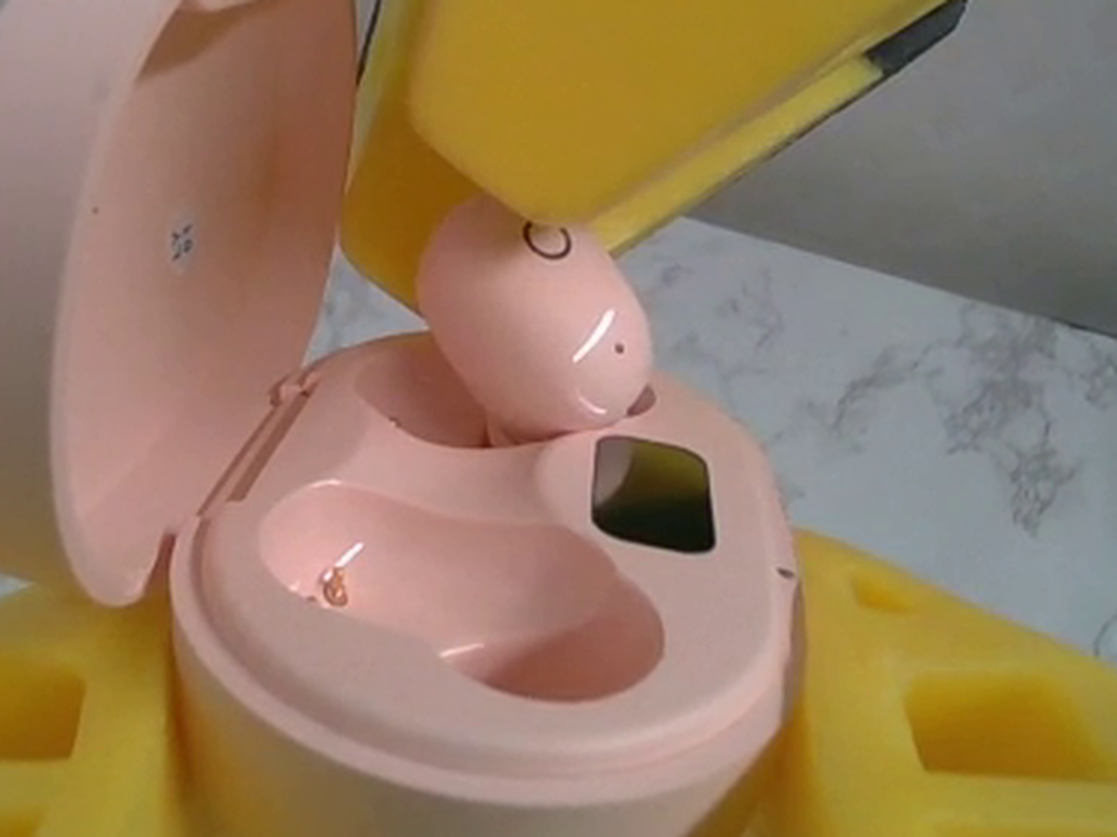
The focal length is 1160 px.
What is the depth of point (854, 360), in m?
0.628
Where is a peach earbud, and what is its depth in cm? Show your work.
Location: (533, 313)
Edge pixels: (466, 207), (602, 426)
Apparent span = √((602 − 466)² + (426 − 207)²) = 258 px
Actual span ≈ 1.9 cm
Distance from the camera = focal length × actual span / apparent span = 1160 × 1.9 / 258 = 8.5 cm
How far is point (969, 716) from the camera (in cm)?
6.6
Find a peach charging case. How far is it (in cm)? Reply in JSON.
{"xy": [533, 755], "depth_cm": 5.6}
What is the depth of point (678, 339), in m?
0.635
